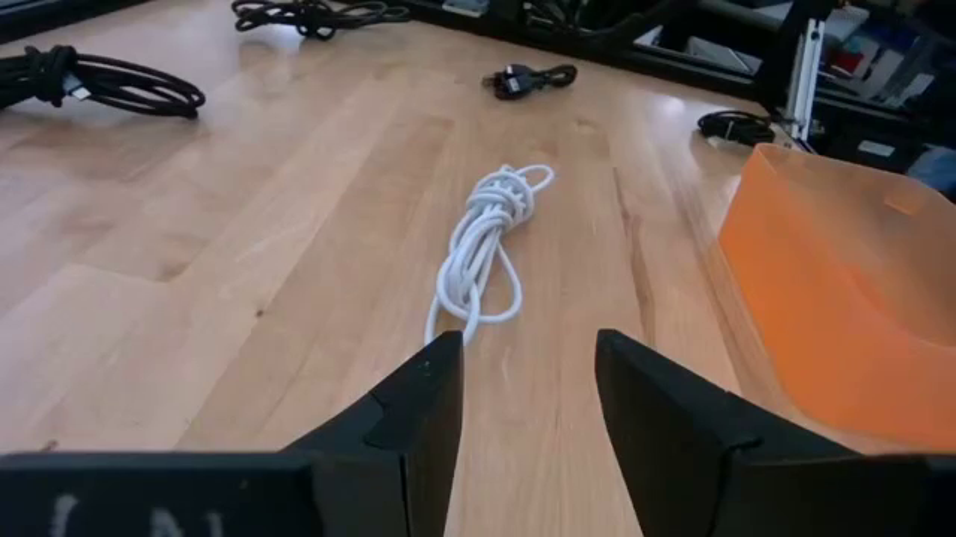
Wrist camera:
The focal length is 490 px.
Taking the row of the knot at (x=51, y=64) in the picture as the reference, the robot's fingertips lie below it.
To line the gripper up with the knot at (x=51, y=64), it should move 27 centimetres left and 7 centimetres up.
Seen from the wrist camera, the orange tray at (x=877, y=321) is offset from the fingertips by 15 centimetres right.
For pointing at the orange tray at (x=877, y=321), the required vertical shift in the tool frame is down.
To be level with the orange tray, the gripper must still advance 8 centimetres.
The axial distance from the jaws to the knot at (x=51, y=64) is 21 centimetres.
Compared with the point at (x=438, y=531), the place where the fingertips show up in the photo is higher.
